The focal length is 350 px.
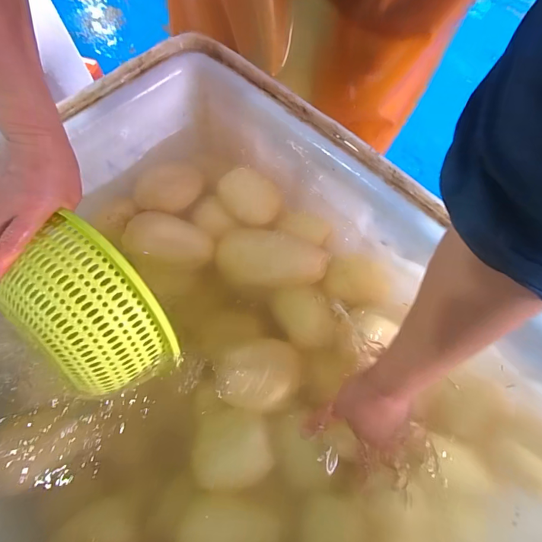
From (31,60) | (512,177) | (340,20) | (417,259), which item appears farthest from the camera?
(340,20)

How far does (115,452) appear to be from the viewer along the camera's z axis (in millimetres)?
430

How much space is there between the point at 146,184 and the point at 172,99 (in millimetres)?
119

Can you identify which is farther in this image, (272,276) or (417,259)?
(272,276)

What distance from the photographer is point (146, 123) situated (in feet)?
1.547

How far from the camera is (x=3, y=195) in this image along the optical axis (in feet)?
1.118

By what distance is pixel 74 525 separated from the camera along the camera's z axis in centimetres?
38.4

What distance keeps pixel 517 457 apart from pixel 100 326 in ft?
1.554

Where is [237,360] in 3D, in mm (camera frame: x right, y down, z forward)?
(-39, 105, 408)

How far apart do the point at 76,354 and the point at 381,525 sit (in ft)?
1.300

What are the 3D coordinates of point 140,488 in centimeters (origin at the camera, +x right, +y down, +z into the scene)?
(-15.7, 26.3, 41.8)

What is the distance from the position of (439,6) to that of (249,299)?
39.3 cm

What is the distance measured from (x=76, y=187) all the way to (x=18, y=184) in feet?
0.181

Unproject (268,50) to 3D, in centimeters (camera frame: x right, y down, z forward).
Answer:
(-0.4, -30.6, 48.0)

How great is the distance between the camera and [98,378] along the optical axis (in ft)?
1.174

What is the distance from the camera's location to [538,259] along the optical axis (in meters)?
0.186

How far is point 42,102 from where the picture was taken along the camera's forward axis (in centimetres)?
32.9

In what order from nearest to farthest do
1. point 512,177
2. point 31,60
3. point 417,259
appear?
point 512,177
point 31,60
point 417,259

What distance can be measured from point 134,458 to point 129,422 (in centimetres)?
4.3

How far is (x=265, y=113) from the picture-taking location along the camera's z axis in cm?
44.9

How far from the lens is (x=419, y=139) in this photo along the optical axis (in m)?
0.567

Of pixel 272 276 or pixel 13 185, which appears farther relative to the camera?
pixel 272 276

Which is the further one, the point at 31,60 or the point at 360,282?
the point at 360,282
